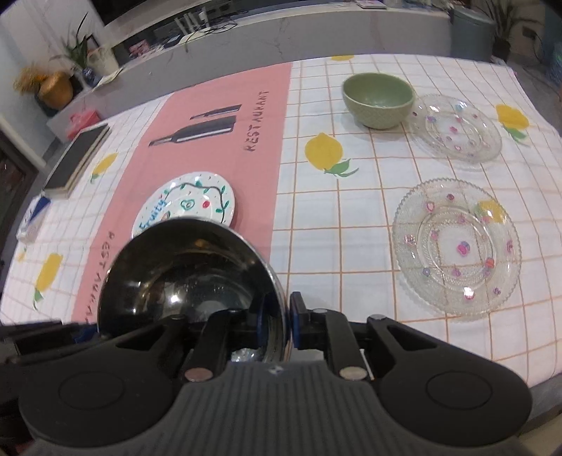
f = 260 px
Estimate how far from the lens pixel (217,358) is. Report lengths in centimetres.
I'd estimate 6.5 centimetres.
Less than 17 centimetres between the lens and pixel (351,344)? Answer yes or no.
yes
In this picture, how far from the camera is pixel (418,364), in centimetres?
It's roughly 5.6 centimetres from the lens.
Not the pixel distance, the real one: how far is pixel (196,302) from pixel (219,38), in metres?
Just about 1.557 metres.
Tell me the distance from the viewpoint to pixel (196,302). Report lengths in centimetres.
I'd estimate 17.3 centimetres.
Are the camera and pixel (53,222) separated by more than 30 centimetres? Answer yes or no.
yes
